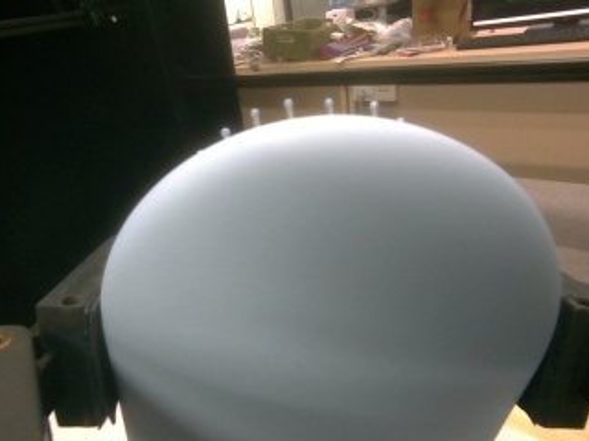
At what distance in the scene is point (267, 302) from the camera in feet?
0.21

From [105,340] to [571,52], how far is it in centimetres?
103.0

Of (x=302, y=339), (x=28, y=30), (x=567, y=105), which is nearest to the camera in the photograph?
(x=302, y=339)

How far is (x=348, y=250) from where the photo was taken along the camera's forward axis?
0.06 metres

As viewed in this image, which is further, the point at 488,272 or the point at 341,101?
the point at 341,101

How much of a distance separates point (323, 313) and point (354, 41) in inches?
68.88

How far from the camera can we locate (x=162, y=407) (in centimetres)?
6.8

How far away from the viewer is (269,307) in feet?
0.21

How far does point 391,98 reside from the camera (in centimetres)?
152.9

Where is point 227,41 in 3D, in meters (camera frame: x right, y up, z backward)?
(-0.213, 0.567, -1.247)

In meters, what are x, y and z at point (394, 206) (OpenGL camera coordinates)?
(0.015, 0.002, -0.063)

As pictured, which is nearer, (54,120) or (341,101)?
(54,120)

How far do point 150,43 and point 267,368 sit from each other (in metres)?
1.39

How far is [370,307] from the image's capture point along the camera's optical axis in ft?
0.21

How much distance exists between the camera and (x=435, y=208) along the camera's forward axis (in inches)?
2.50

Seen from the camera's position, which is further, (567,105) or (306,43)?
(306,43)

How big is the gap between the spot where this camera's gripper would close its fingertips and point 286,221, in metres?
0.05

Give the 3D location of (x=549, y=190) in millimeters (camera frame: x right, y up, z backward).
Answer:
(1206, 144, -1970)

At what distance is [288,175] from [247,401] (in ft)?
0.12

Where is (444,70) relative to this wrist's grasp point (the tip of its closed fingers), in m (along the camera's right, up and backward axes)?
(0.344, 0.354, -0.834)

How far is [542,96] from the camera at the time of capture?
1.27m

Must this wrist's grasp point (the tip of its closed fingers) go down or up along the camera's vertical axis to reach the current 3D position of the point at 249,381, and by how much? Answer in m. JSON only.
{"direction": "down", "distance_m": 0.019}

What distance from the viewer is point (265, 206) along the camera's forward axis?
6.3cm

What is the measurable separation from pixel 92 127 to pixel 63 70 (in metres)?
0.18

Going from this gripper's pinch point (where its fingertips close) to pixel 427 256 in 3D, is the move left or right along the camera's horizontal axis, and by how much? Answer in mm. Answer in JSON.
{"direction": "right", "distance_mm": 19}

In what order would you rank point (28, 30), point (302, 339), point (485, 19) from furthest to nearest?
point (485, 19)
point (28, 30)
point (302, 339)

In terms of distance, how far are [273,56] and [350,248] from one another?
184.9 cm
